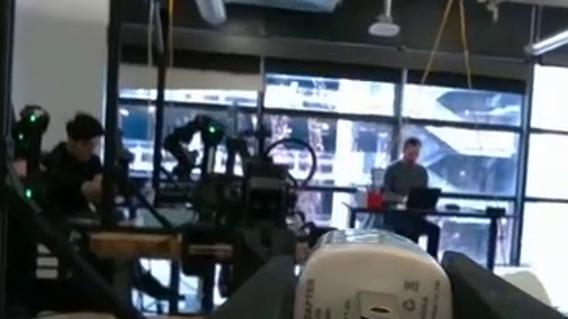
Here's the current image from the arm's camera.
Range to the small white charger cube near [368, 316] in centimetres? 9
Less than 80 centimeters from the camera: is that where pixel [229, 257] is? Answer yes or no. Yes.
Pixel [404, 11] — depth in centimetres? 446
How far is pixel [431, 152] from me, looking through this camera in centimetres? 449
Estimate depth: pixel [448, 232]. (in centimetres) 442
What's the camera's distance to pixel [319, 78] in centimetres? 450
